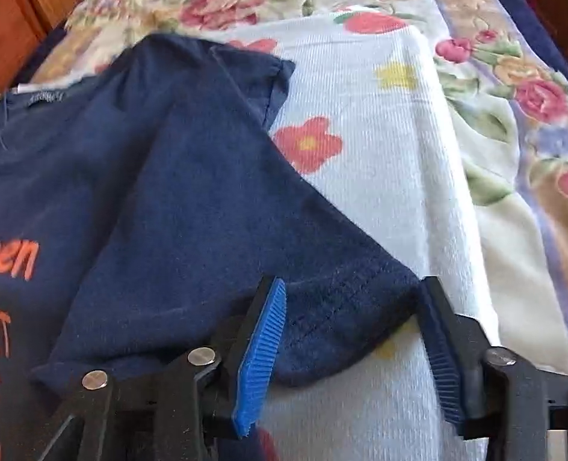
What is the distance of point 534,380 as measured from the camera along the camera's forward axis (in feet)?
0.201

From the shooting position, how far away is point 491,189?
11.89 inches

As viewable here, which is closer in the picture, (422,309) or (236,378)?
(236,378)

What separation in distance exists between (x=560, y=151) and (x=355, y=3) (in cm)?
52.2

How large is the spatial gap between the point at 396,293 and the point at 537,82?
470 mm

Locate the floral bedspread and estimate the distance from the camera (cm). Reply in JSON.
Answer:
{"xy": [534, 122], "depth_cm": 35.9}

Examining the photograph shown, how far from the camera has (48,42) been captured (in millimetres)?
931

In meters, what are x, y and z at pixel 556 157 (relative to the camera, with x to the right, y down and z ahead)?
(0.296, -0.076, 0.326)

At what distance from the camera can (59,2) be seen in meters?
1.515

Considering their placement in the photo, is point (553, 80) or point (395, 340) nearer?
point (395, 340)

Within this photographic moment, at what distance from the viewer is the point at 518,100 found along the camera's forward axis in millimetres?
384

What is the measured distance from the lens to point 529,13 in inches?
20.28

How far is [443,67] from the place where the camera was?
0.450 metres

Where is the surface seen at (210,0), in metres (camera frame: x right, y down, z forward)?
(-0.216, -0.580, 0.823)

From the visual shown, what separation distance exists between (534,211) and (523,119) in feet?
0.486

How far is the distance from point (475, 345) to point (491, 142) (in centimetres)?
34.3

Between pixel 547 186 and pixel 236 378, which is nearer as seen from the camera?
pixel 236 378

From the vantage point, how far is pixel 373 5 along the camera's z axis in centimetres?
62.8
